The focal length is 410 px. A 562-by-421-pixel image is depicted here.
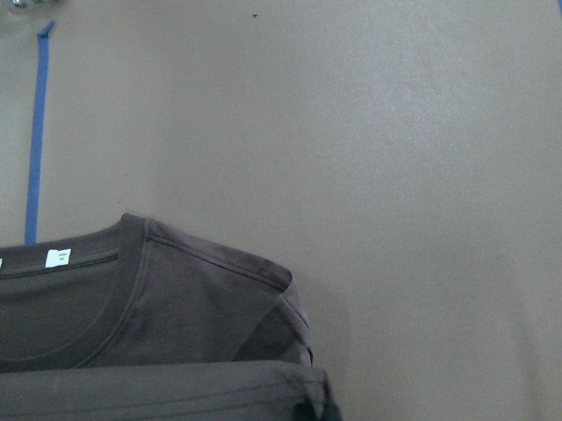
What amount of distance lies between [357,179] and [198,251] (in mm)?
120

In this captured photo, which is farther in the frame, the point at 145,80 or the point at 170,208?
the point at 145,80

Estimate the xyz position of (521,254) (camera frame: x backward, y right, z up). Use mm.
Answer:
(-245, 145, -28)

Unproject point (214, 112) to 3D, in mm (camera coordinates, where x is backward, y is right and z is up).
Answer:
(-304, -50, 72)

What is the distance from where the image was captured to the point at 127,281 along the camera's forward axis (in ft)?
0.934

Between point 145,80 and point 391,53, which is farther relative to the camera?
point 145,80

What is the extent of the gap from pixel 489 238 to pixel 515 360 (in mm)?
72

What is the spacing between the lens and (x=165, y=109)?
1.026 ft

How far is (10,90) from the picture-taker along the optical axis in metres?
0.343

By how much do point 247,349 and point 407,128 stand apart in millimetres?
181

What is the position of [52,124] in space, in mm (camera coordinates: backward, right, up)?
(-328, -186, 68)

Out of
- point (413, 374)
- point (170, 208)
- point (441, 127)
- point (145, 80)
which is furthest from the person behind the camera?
point (145, 80)

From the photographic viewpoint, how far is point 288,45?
0.306 meters

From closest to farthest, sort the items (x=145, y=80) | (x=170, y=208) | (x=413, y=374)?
1. (x=413, y=374)
2. (x=170, y=208)
3. (x=145, y=80)

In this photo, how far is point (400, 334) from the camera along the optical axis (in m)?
0.247

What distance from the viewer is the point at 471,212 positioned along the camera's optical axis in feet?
0.839

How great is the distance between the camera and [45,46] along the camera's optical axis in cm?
34.6

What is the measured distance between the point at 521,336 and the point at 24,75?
1.374 ft

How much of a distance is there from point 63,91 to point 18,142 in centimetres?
5.5

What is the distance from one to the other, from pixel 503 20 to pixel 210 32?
214 millimetres

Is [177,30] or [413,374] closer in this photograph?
[413,374]

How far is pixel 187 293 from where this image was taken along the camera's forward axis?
0.274 m

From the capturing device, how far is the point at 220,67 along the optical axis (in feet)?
1.024
